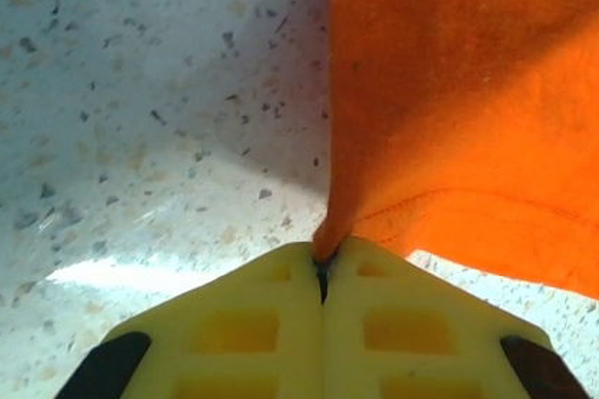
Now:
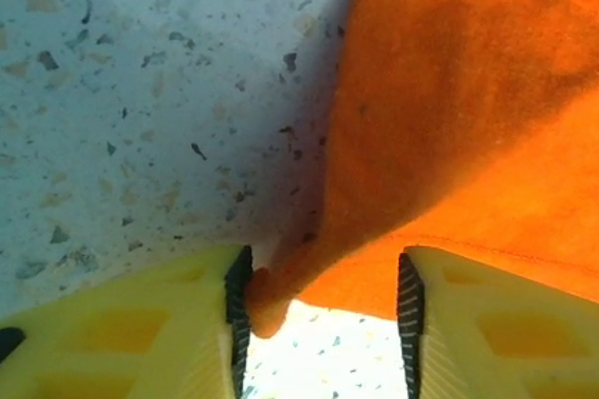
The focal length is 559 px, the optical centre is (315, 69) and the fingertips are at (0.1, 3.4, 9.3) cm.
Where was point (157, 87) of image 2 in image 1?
[118, 64]
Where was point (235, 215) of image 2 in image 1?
[195, 173]
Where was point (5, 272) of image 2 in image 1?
[4, 223]
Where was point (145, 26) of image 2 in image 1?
[103, 14]
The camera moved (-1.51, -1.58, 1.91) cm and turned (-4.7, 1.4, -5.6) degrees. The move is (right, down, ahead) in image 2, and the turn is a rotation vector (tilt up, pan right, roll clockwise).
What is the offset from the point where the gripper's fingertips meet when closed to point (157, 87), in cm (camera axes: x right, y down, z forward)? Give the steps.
Match in image 1: (118, 64)
Lens distortion: small
Corrected for the turn = (118, 64) rotated by (4.7, -1.4, 5.6) degrees = (105, -2)
Shift in y = -2 - 87 = -89 px
Pixels from centre = -2 - 69 = -71 px
Depth = (focal length × move down - pixels from centre × move ahead) / shift = (559 × (-1.58) - (-71) × 1.91) / (-89) = (-883.22 - (-135.61)) / (-89) = -747.61 / (-89) = 8.4 cm
Right of the camera = (x - centre x) × depth / focal length = (157 - 315) × 8.4 / 559 = -2.4 cm
Down from the camera = (y - centre y) × depth / focal length = (87 - 69) × 8.4 / 559 = 0.3 cm
From the fingertips = (right, down, depth) - fingertips = (-2.4, 0.3, 8.4) - (0.1, 3.4, 9.3) = (-2.5, -3.1, -0.9) cm
Would closing now pinch that exact spot? no
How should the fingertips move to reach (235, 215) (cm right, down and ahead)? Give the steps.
Match in image 1: (195, 173)
Lens distortion: small
Corrected for the turn = (195, 173) rotated by (4.7, -1.4, 5.6) degrees = (175, 114)
Shift in y = 114 - 215 = -101 px
Pixels from centre = 114 - 69 = 45 px
Depth = (focal length × move down - pixels from centre × move ahead) / shift = (559 × (-1.58) - 45 × 1.91) / (-101) = (-883.22 - 85.95) / (-101) = -969.17 / (-101) = 9.6 cm
Right of the camera = (x - centre x) × depth / focal length = (235 - 315) × 9.6 / 559 = -1.4 cm
Down from the camera = (y - centre y) × depth / focal length = (215 - 69) × 9.6 / 559 = 2.5 cm
From the fingertips = (right, down, depth) - fingertips = (-1.4, 2.5, 9.6) - (0.1, 3.4, 9.3) = (-1.5, -0.9, 0.3) cm
Would closing now pinch that exact spot? maybe
